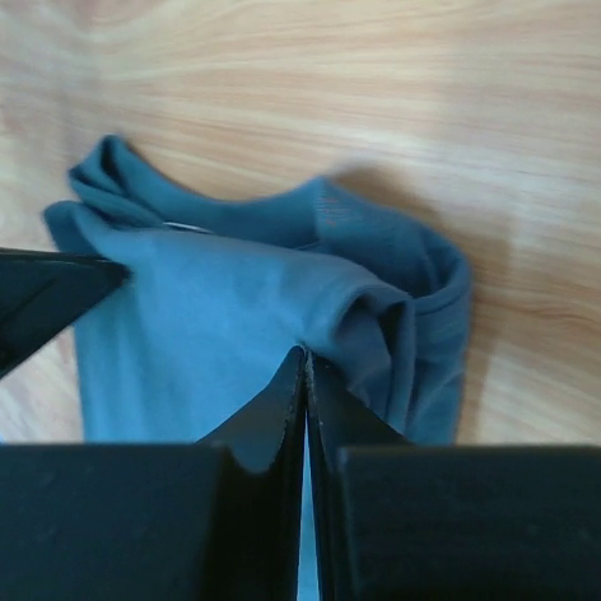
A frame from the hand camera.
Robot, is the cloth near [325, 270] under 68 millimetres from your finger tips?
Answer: Yes
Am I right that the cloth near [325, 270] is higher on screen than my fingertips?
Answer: Yes
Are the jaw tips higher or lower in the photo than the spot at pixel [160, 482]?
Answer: Higher
